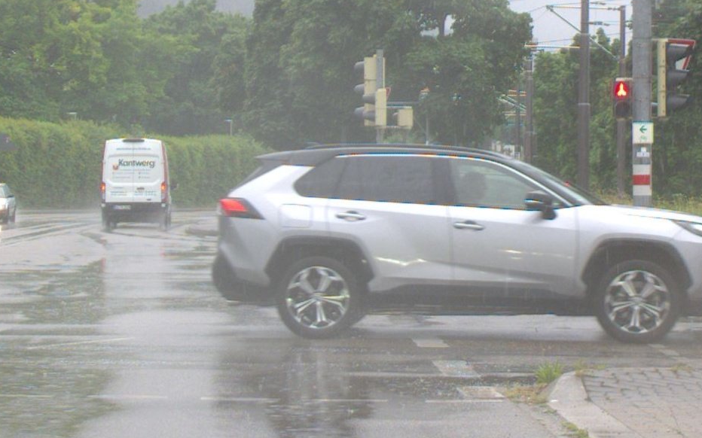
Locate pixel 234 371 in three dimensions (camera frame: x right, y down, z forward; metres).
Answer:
(-1.01, 1.33, 22.56)

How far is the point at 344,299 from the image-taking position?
867 inches

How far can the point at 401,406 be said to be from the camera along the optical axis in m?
21.9

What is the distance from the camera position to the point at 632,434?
14466mm

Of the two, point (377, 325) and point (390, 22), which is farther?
point (390, 22)

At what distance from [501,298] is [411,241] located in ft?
2.94

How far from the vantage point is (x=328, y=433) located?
2204 centimetres

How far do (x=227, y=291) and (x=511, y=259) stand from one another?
8.05ft

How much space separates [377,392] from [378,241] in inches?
50.2

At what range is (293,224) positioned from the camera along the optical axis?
868 inches

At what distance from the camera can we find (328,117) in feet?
230

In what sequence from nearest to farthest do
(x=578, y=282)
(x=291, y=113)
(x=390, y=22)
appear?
(x=578, y=282), (x=390, y=22), (x=291, y=113)

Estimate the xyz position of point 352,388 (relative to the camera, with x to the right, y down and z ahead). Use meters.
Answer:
(0.01, 1.44, 22.03)

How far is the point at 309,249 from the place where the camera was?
869 inches

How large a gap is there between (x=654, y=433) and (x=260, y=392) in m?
8.07

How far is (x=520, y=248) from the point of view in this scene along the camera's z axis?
859 inches

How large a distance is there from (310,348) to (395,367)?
0.77 m

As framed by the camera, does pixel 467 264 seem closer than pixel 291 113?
Yes

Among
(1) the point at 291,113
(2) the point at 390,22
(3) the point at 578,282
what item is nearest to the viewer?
(3) the point at 578,282

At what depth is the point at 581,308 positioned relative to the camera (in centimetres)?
2174

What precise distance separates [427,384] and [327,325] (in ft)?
3.22

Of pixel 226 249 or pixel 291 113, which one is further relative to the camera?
pixel 291 113

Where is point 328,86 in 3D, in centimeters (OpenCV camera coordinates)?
(-63, -357, 6983)
